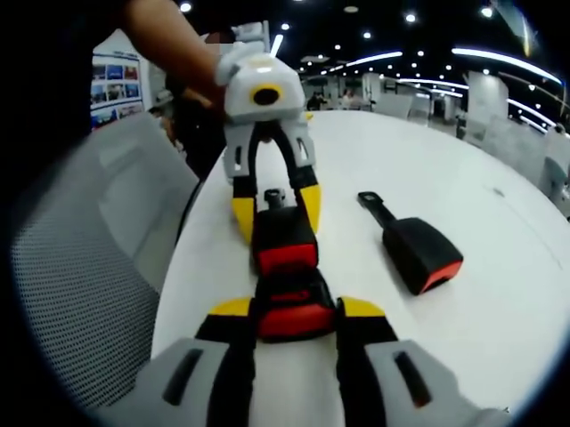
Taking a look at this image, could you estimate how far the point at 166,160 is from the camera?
0.837ft

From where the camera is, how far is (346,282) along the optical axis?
0.454ft

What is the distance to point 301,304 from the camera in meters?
0.100

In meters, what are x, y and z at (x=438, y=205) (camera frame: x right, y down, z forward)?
(0.210, -0.019, 0.208)

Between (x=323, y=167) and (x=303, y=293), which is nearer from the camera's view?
(x=303, y=293)

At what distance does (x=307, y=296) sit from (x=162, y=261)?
7.20 inches

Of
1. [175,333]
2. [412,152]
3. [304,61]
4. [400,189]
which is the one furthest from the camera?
[304,61]

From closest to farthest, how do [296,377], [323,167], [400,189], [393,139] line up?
[296,377]
[400,189]
[323,167]
[393,139]

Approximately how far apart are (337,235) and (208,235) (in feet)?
0.463

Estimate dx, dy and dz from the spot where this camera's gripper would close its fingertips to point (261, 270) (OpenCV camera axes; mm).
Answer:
(-26, -23, 8)

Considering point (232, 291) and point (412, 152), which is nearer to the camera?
point (232, 291)

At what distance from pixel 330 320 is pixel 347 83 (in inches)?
261.67

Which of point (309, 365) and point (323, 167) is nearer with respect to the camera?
point (309, 365)

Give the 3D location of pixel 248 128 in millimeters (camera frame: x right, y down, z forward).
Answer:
(-44, -92, 174)

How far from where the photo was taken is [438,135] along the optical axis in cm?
66.0

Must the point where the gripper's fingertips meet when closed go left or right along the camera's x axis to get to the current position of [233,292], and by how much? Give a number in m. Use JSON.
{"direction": "left", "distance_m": 0.051}

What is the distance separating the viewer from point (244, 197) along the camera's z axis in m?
0.174

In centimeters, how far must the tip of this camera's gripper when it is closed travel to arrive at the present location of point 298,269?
2.6

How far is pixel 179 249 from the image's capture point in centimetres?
18.4

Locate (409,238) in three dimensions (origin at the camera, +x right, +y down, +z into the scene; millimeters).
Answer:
(95, 17, 130)

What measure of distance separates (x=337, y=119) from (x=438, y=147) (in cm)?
56.7

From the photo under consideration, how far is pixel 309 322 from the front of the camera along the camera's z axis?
0.314 feet

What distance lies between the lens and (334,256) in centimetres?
16.2

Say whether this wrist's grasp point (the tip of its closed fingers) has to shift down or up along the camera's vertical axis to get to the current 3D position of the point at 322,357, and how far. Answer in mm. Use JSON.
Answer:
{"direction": "down", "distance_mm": 25}

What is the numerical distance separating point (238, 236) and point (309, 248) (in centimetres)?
9.3

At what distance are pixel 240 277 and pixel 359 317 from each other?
105 millimetres

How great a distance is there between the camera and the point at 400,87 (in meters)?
4.104
